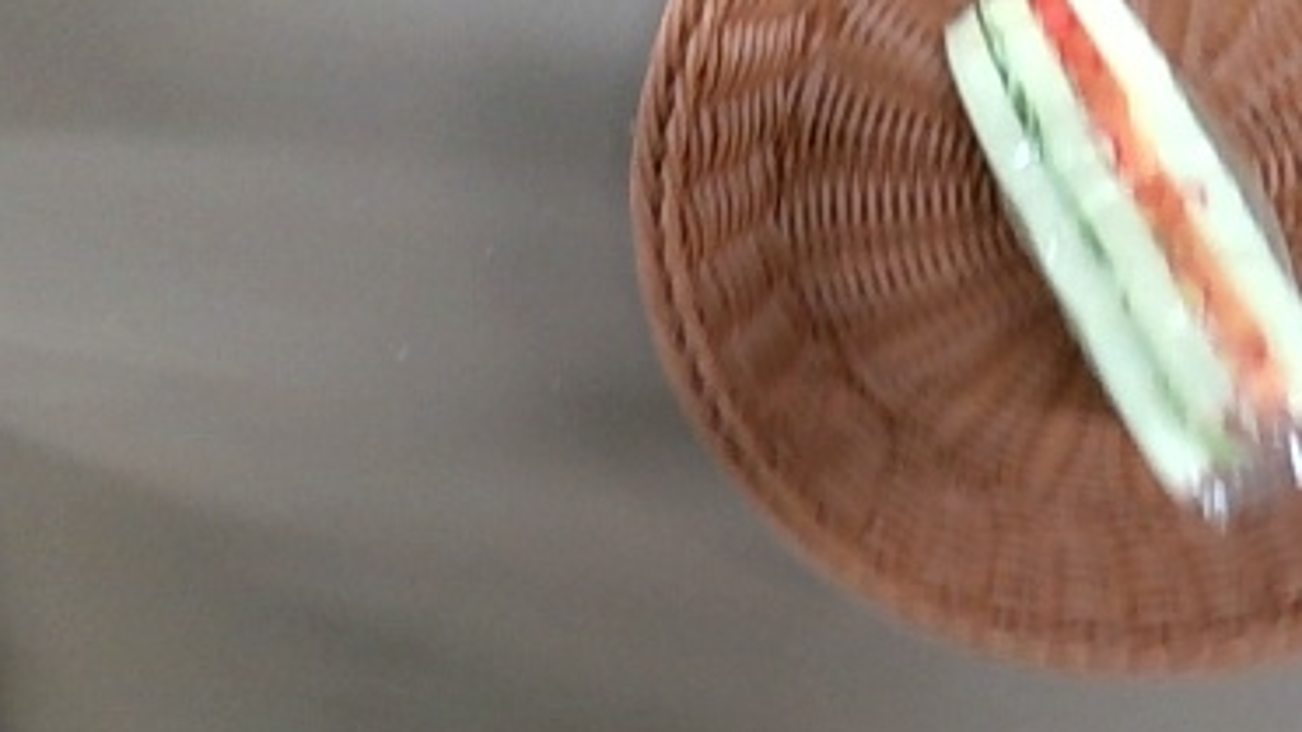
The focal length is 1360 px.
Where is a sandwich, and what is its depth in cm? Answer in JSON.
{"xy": [1142, 229], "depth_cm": 34.0}
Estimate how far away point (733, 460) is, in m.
0.413
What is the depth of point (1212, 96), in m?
0.394
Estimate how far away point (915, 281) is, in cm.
42.7
